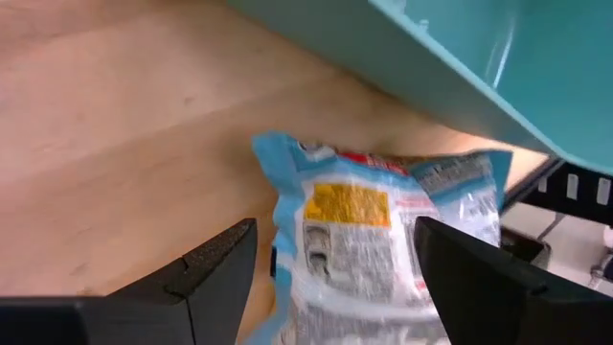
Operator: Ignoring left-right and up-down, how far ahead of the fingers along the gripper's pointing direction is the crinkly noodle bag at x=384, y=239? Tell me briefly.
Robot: Roughly 0.8 centimetres.
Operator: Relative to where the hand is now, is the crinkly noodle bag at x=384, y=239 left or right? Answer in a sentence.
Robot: For the crinkly noodle bag at x=384, y=239, it's right.
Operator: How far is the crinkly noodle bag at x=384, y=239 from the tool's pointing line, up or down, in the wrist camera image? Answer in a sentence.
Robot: Nudge it 0.9 centimetres down.
